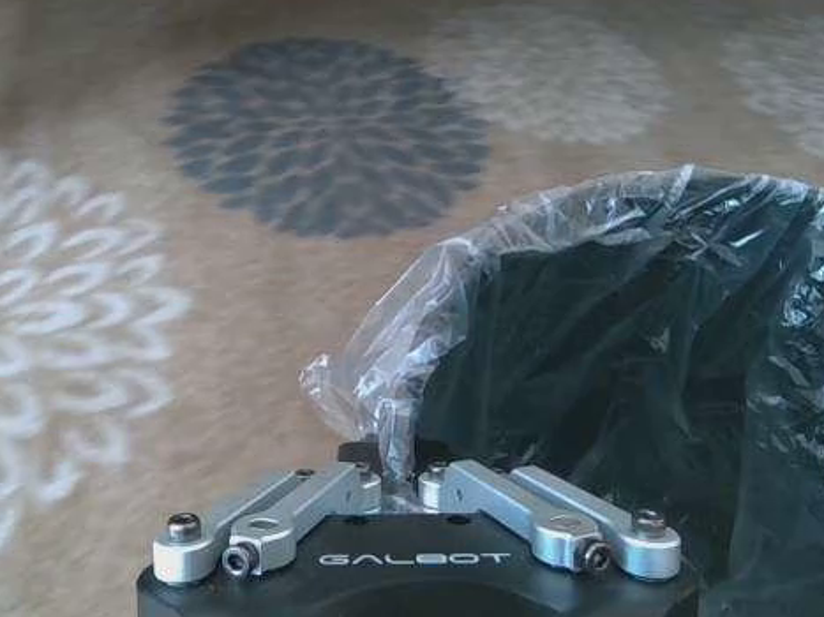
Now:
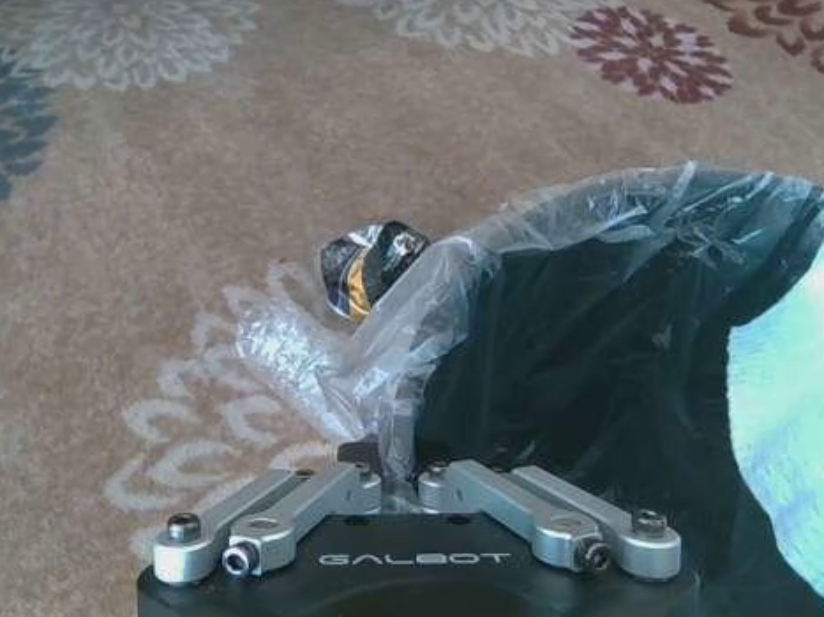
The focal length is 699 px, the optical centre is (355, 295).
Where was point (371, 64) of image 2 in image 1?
[776, 171]
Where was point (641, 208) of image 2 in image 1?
moved
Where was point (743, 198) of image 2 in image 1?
moved
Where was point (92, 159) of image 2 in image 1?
[522, 193]
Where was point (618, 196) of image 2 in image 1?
moved
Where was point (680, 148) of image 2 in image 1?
out of view
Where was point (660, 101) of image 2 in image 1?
out of view
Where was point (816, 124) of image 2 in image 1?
out of view
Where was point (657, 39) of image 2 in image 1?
out of view
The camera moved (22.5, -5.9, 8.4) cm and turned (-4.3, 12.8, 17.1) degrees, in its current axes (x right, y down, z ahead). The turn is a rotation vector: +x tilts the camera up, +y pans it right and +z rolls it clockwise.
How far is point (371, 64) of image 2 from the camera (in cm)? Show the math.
Same point in image 1: (776, 171)
Lens distortion: small
Without the rotation = (776, 171) rotated by (4.3, -12.8, -17.1) degrees = (538, 42)
Parallax in x = 538 − 371 = 167 px
Pixels from centre = 538 − 355 = 183 px
Depth = (focal length × move right − pixels from centre × move ahead) / parallax = (699 × 22.5 − 183 × 8.4) / 167 = (15727.5 − 1537.2) / 167 = 14190.3 / 167 = 85.0 cm
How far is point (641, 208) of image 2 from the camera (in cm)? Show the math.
Same point in image 1: it moved, so can't triangulate
Depth by eye ≈ 22.1 cm
